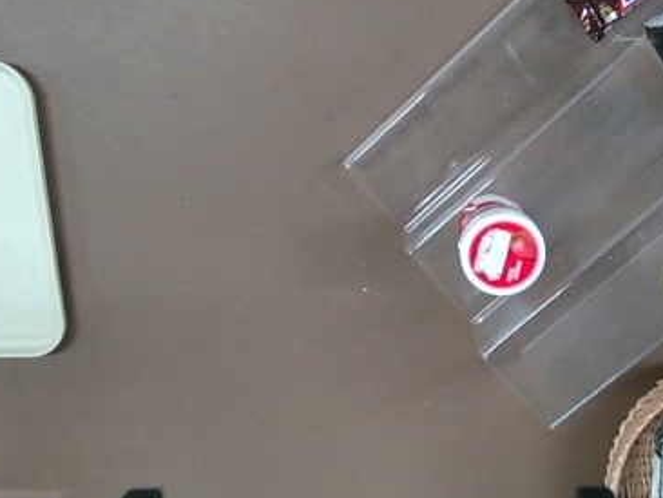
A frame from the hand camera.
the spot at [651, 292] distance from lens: 21 in
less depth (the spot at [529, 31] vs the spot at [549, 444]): the spot at [529, 31]
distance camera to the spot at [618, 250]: 23 in
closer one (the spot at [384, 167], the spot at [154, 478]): the spot at [384, 167]
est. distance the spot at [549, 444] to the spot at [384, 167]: 12 in
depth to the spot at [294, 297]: 25 in
